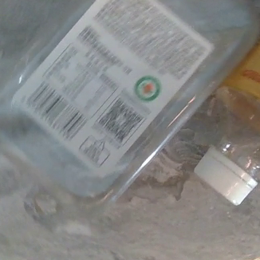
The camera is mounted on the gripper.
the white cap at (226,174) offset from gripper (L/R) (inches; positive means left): -2
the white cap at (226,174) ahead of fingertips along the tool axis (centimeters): 6
